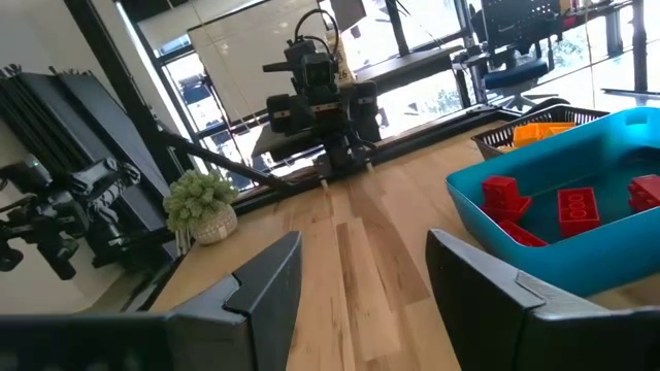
From the lens, the spot at [143, 303] is about 0.548 m away.
The Euclidean distance from the spot at [52, 26] to the spot at [460, 278] measures 2.397 m.
The picture puts the spot at [587, 263] at a depth of 0.261 m.
From the camera's viewpoint, the farther of the spot at [52, 26] and the spot at [460, 278] is the spot at [52, 26].
Of the spot at [572, 169] and the spot at [357, 100], the camera is closer to the spot at [572, 169].
The distance from the camera to the spot at [57, 192] is 0.668 m.
